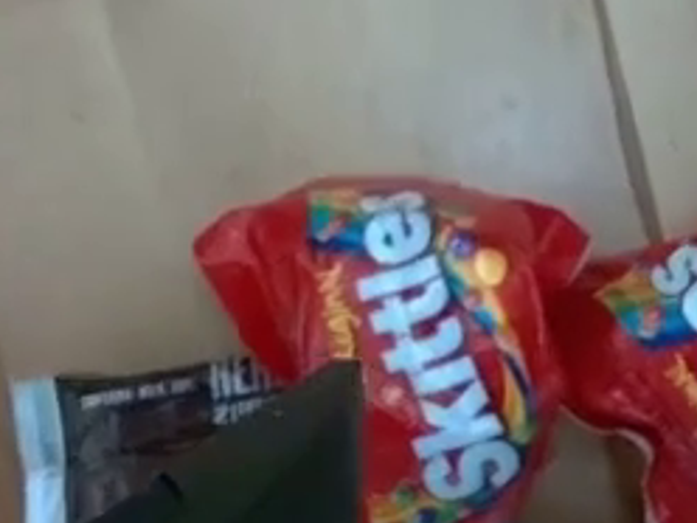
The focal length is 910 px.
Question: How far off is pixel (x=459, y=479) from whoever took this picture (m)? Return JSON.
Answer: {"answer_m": 0.138}

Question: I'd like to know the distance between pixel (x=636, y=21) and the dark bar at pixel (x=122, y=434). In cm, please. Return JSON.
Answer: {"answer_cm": 11.7}

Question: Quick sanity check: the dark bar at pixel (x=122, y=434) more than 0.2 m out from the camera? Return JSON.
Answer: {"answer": false}

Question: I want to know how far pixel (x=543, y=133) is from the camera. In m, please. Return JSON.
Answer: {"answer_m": 0.165}

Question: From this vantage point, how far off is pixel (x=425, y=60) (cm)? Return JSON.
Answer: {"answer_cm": 16.4}

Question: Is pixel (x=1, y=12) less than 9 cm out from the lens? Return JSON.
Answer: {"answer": false}

